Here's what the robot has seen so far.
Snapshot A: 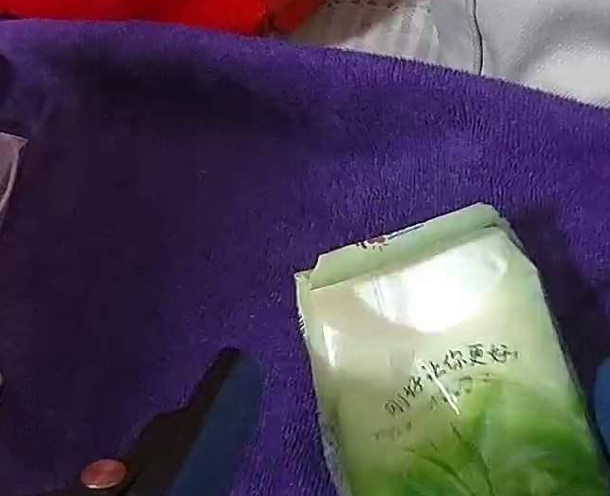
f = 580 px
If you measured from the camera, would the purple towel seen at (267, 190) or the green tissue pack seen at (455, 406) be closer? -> the green tissue pack
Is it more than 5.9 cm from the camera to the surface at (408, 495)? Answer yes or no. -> yes
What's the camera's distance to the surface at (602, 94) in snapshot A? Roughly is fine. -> around 13 cm
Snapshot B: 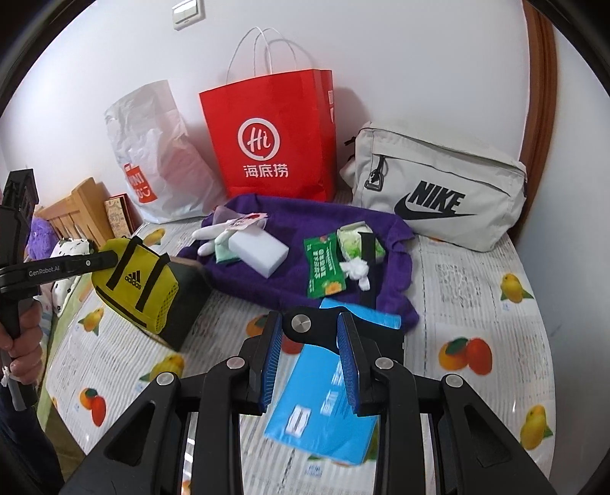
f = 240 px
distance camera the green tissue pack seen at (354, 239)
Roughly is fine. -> around 36 cm
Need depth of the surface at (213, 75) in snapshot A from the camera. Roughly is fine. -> around 17 cm
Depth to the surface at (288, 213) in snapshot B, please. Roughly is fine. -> around 45 cm
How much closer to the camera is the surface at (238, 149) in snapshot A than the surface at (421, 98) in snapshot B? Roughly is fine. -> 18 cm
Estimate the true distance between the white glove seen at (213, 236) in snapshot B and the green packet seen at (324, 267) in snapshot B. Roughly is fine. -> around 19 cm
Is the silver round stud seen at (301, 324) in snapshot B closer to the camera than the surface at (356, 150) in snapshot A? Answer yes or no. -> yes
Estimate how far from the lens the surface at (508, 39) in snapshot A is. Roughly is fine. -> around 14 cm
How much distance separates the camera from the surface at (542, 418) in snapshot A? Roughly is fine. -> around 11 cm
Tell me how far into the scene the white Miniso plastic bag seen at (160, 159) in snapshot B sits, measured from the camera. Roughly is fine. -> around 36 cm
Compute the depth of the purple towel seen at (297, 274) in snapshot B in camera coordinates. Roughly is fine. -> around 35 cm
